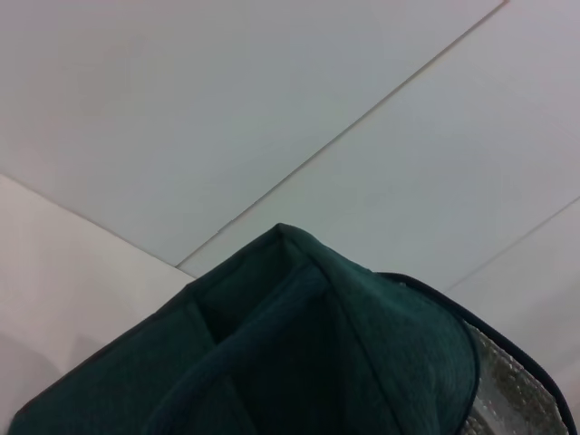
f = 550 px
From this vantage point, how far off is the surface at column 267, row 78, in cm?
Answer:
40.7 cm
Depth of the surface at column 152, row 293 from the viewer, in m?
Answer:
0.464 m
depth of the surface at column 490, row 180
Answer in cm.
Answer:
60.3 cm
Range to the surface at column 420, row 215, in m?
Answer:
0.601 m
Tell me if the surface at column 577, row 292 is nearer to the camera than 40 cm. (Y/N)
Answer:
N
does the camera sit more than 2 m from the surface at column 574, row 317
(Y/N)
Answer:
N
